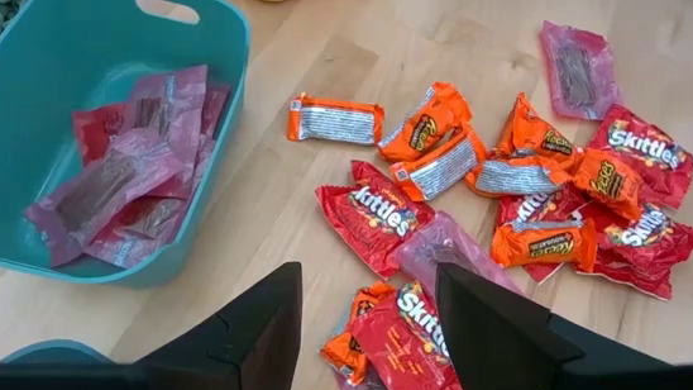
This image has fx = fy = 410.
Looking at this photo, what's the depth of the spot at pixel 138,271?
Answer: 20.7 cm
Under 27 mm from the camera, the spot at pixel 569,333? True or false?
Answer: false
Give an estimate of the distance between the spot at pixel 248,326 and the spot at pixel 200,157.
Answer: 26.0 cm
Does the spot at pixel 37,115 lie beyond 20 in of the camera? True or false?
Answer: false
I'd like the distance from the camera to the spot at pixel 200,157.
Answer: 30.5 cm
